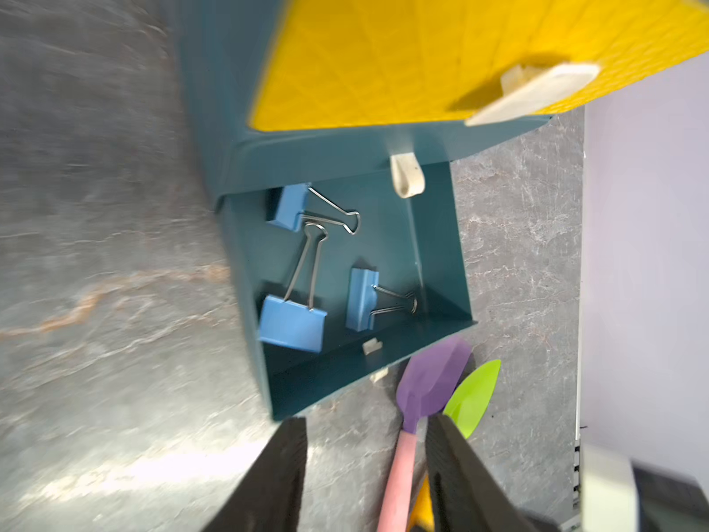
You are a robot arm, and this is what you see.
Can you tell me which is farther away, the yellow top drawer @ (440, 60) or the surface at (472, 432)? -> The surface at (472, 432)
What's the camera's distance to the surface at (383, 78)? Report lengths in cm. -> 7.6 cm
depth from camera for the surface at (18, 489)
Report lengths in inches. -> 7.0 in
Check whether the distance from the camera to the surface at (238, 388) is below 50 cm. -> Yes
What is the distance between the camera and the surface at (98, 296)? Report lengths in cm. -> 19.6 cm
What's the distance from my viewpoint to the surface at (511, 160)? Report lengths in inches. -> 15.6 in
